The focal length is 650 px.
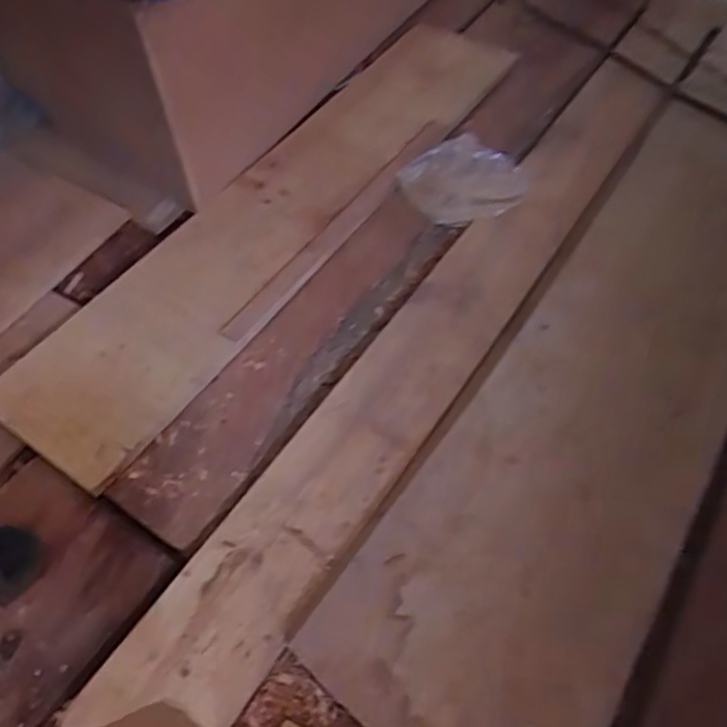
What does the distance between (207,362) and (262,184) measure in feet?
1.260

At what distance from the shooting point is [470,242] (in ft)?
3.719

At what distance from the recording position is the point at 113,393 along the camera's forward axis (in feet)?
3.131

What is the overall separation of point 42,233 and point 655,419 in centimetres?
111.8

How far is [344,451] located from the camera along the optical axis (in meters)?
0.889

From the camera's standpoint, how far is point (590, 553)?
783 millimetres

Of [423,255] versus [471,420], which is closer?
[471,420]

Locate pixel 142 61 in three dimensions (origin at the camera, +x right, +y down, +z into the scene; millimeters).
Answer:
(-381, -521, 1116)

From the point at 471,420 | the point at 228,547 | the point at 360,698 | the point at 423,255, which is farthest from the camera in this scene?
the point at 423,255

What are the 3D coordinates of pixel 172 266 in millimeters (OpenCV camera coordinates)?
(-332, -168, 1122)

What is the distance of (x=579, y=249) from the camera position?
1097mm

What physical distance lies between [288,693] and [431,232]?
2.541 ft

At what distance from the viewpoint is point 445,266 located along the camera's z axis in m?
1.109

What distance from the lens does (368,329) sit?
1031 mm

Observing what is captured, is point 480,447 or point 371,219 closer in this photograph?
point 480,447

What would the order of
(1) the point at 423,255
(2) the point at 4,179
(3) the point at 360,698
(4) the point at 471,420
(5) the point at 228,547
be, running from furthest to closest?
1. (2) the point at 4,179
2. (1) the point at 423,255
3. (4) the point at 471,420
4. (5) the point at 228,547
5. (3) the point at 360,698

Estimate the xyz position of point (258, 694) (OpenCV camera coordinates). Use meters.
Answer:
(-0.123, 0.387, 0.755)

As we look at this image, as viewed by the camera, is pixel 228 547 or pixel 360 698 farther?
pixel 228 547

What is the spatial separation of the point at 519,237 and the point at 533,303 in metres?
0.169

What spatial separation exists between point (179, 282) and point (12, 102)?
1.924 ft

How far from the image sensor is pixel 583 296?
40.24 inches

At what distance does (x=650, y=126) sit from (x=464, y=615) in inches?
37.86

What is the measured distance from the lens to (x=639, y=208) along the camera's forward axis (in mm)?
1191
